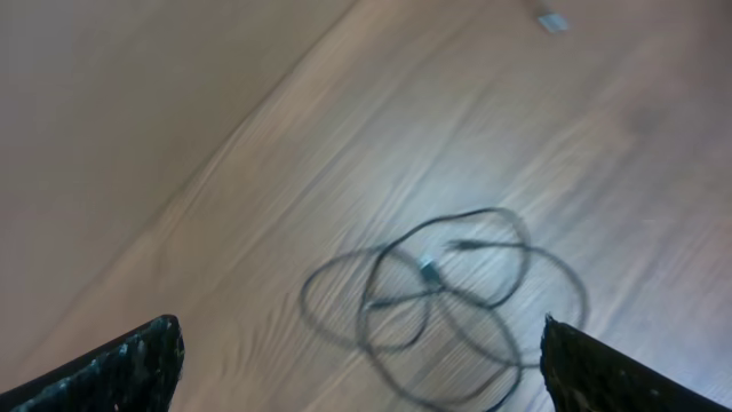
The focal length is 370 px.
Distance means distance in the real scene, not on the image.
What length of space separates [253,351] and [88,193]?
0.30m

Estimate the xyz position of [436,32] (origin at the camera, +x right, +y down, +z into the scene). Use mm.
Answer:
(103, -259, 551)

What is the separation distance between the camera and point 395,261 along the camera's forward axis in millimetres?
492

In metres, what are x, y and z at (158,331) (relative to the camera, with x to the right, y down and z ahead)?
(-0.047, 0.028, 0.084)

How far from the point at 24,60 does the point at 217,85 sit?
20.7cm

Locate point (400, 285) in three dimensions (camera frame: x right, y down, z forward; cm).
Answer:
(4.4, 10.3, 48.4)

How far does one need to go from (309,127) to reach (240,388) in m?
0.38

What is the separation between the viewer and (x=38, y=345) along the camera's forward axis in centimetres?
59.7

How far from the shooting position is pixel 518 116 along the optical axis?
49.6cm

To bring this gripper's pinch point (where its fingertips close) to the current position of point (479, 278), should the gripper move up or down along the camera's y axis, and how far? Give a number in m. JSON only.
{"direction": "down", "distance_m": 0.056}

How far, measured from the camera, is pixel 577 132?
1.556 feet

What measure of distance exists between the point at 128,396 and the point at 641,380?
0.10 metres

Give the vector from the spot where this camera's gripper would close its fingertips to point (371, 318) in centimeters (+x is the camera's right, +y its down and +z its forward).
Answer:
(0.6, 11.2, 38.8)

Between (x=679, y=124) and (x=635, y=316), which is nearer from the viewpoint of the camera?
(x=635, y=316)

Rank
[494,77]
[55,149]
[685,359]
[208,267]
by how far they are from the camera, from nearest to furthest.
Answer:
[685,359]
[55,149]
[494,77]
[208,267]

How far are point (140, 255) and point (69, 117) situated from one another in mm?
253

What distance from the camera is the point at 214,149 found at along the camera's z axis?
1.946ft

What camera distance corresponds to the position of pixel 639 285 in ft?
1.38

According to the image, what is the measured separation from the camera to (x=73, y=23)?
35.8 cm

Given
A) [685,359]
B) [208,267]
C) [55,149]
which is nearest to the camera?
[685,359]

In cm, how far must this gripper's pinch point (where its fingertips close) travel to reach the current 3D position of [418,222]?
40.7

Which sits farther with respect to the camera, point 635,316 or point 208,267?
point 208,267

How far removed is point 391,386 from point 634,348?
27.9 cm

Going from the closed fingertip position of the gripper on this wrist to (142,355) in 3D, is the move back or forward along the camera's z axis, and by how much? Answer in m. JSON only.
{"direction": "back", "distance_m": 0.018}

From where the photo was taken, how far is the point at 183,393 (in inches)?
20.51

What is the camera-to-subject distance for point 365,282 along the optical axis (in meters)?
0.49

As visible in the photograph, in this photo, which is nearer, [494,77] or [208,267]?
[494,77]
